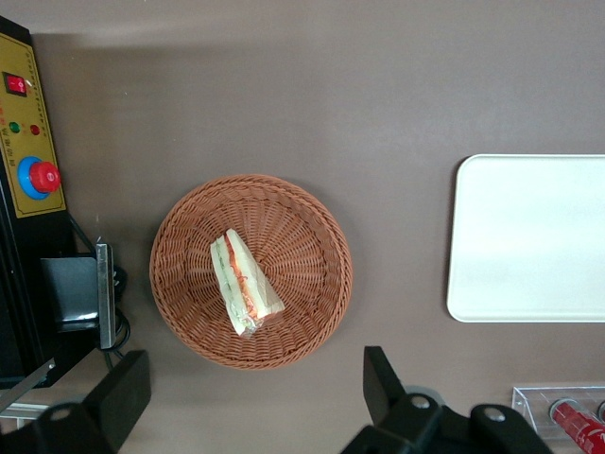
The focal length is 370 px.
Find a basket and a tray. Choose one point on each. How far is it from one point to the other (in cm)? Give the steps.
Basket: at (312, 313), depth ≈ 57.3 cm
Tray: at (530, 235), depth ≈ 56.7 cm
Gap in the image plane ≈ 36.1 cm
Depth gap = 57.3 - 56.7 = 0.6 cm
Total distance = √(gap in the image plane² + depth gap²) = √(36.1² + 0.6²) = 36.1 cm
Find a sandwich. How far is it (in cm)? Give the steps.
Position in the image: (244, 284)
Opposite edges: (221, 293), (260, 268)
Apparent size = √((260 - 221)² + (293 - 268)²) = 46 px
True size ≈ 6.3 cm
Depth = focal length · true size / apparent size = 370 · 6.3 / 46 = 50.7 cm
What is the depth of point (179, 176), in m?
0.557
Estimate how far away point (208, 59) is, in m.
0.526
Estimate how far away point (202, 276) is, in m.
0.570
